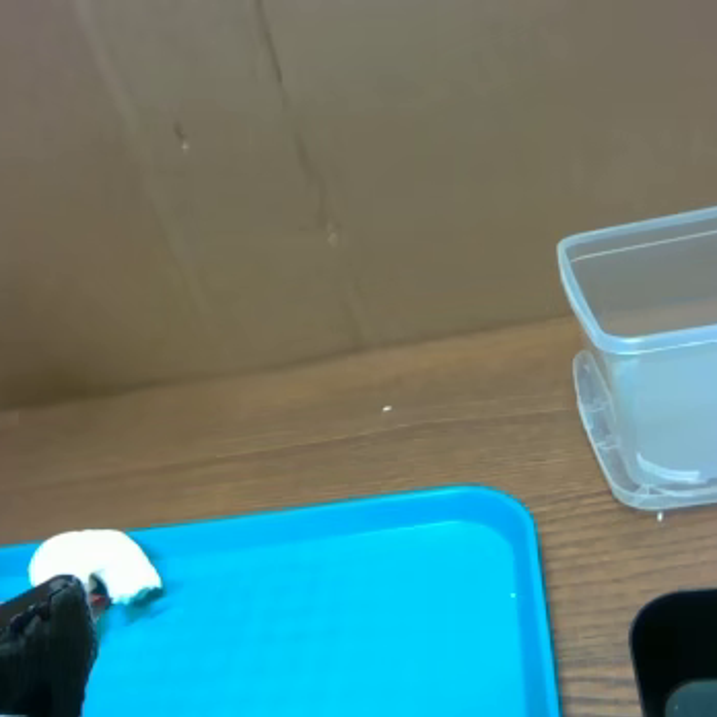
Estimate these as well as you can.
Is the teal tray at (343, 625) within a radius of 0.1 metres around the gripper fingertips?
No
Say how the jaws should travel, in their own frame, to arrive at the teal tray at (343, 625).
0.035 metres to the left, 0.190 metres down and 0.184 metres forward
